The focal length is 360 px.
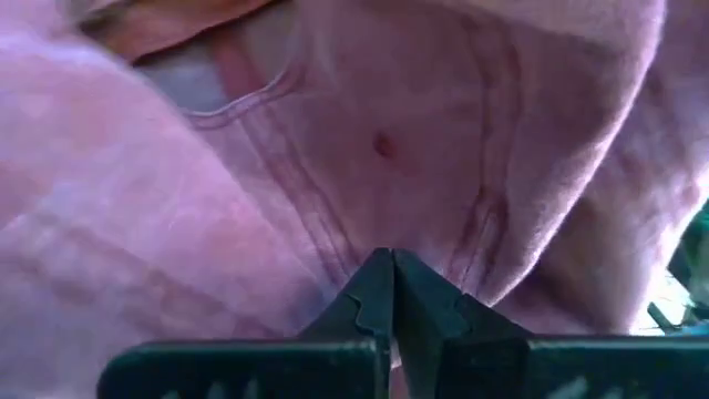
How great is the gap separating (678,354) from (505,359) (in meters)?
0.016

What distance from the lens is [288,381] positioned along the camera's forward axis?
0.035 metres

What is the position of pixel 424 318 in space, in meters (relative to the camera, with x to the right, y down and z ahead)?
(0.012, 0.023, 0.070)

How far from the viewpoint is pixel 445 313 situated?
0.219ft

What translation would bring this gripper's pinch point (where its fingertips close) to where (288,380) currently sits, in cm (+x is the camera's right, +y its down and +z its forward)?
(-1.8, -0.1, -7.4)

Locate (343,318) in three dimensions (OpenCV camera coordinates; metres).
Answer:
(-0.003, 0.021, 0.064)

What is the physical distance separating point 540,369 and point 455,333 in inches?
0.98

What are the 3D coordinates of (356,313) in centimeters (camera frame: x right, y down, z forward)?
(-0.1, 2.0, 6.6)

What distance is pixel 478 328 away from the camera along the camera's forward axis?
61mm

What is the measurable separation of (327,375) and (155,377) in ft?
0.056

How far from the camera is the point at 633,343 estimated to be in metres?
0.035

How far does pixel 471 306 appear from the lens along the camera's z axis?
69 mm

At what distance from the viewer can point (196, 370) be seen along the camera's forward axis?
0.035m

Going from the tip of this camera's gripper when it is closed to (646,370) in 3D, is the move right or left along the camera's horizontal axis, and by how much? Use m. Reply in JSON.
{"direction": "right", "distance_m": 0.018}

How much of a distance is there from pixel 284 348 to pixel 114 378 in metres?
0.017

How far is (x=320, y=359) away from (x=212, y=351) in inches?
0.41

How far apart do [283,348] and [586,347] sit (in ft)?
0.098

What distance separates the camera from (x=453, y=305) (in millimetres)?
70

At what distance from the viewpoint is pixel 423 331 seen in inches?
2.80

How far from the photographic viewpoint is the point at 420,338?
7.4cm

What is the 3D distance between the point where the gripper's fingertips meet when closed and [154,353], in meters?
0.081
